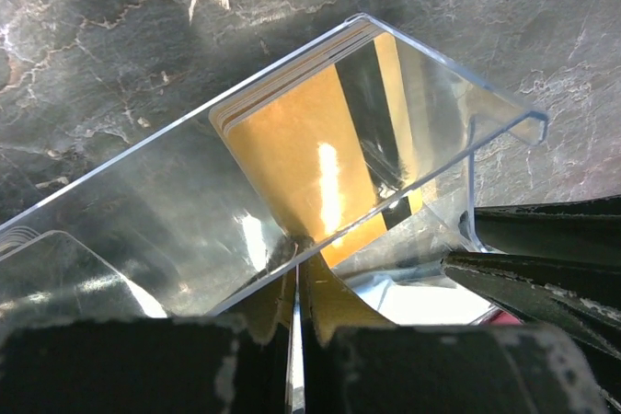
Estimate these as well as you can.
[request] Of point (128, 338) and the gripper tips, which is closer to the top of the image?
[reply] the gripper tips
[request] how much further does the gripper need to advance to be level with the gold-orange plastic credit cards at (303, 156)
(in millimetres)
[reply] 9 millimetres
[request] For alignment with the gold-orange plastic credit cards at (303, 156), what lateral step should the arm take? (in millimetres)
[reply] 2 millimetres right
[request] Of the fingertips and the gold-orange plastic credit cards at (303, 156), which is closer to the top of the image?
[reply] the gold-orange plastic credit cards at (303, 156)
